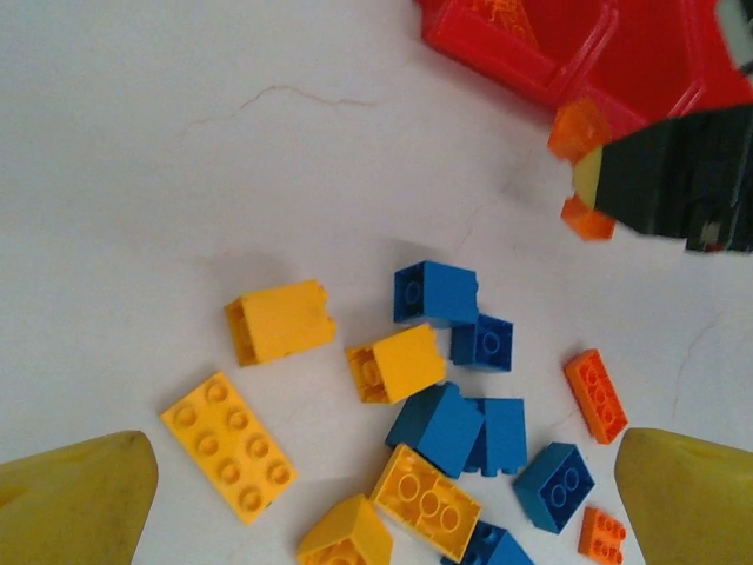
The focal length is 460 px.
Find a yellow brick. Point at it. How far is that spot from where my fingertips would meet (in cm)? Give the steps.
Where the fingertips would meet: pixel (384, 453), depth: about 9.4 cm
Yellow brick: pixel (213, 423), depth: about 20.6 cm
Ahead = object depth - fingertip depth = 20.6 - 9.4 = 11.2 cm
Right of the fingertips: about -7.5 cm
Down from the fingertips: about 2.8 cm
Straight-line distance = sqrt(ahead^2 + right^2 + down^2) = sqrt(11.2^2 + (-7.5)^2 + 2.8^2) = 13.8 cm
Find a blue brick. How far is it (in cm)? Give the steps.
Pixel: (438, 423)
Edge pixels: (404, 405), (474, 441)
Span in the image = sqrt((474 - 404)^2 + (441 - 405)^2) = 79 px
Real span: about 4.3 cm
Distance from the camera = focal length * real span / span in the image = 460 * 4.3 / 79 = 25.0 cm
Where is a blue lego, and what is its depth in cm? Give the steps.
Pixel: (555, 483)
Edge pixels: (528, 516), (580, 457)
Span in the image = sqrt((580 - 528)^2 + (516 - 457)^2) = 79 px
Real span: about 5.2 cm
Distance from the camera = focal length * real span / span in the image = 460 * 5.2 / 79 = 30.3 cm
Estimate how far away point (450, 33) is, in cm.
30.6
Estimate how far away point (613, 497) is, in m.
0.347
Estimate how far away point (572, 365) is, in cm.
34.1
